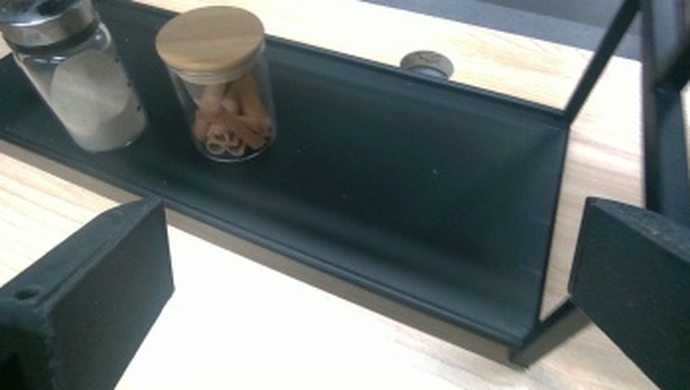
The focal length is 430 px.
> The spot at pixel column 81, row 199 closer than the spot at pixel column 547, row 81?
Yes
> Compared with the spot at pixel column 501, row 188, is the spot at pixel column 665, row 231 farther from the camera?
No
> From where the camera sits, does the spot at pixel column 178, row 341 lie nearer than the spot at pixel column 480, row 207?
Yes
> Tell me the distance from the viewpoint to the spot at pixel column 178, row 365. Measure in centimetres. Just the number.
23.6
> So how far is the spot at pixel column 547, row 81 from the spot at pixel column 178, row 341? Measure in centimetres. Just the number.
35.7
> How far is the spot at pixel column 665, row 231 to the spot at pixel column 480, row 207? Measure in centimetres. Just the number.
21.1
